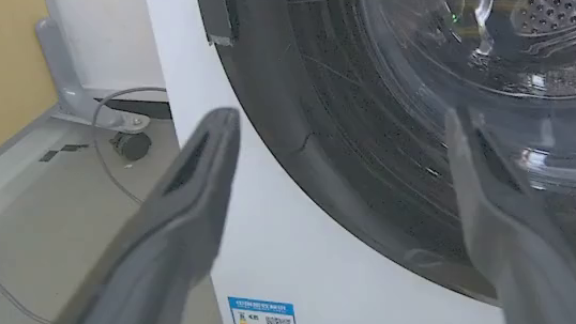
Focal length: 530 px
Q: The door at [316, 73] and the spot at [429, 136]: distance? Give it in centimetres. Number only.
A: 9.9
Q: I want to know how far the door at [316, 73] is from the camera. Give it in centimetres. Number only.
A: 35.4
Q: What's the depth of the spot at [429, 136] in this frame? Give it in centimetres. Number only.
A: 38.1
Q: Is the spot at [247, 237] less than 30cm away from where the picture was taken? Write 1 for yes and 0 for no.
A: 0
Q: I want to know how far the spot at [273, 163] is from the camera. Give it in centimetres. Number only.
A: 43.3
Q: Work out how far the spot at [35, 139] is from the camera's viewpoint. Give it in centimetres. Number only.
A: 107.5
